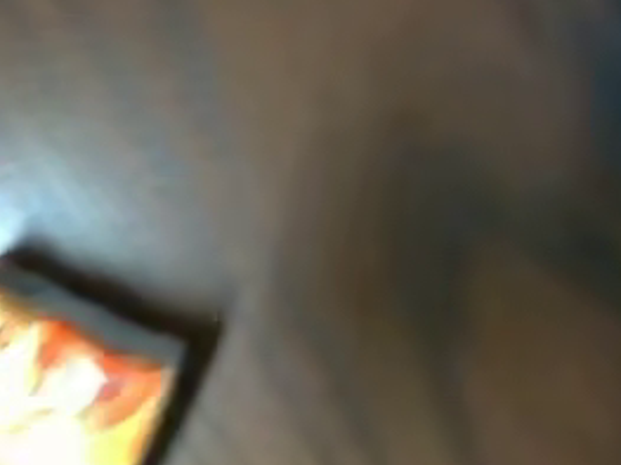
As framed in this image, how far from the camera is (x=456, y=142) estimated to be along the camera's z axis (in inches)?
7.06

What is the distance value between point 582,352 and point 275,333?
0.068 meters

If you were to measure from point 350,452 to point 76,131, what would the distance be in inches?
3.89

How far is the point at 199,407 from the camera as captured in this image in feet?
0.590

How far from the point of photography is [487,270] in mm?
182

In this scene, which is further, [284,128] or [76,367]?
[284,128]

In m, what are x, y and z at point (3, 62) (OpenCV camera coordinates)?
(-0.070, -0.040, 0.169)

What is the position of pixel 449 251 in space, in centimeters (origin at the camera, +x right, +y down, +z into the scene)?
(3.0, 0.5, 18.1)

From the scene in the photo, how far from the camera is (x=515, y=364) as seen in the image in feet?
0.608

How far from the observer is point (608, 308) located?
186 millimetres

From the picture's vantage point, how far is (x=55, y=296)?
162 mm

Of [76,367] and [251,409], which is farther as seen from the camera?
[251,409]

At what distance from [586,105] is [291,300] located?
0.244 feet

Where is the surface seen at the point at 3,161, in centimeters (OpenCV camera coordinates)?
(-7.1, -1.7, 17.0)

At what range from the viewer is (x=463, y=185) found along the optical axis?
0.180 metres

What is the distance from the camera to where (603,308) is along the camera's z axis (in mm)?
185

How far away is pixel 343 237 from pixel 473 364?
4.2 cm

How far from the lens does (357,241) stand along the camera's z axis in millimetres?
179

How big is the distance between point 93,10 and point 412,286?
95 millimetres

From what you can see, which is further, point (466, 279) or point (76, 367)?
point (466, 279)

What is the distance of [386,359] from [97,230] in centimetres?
7.3
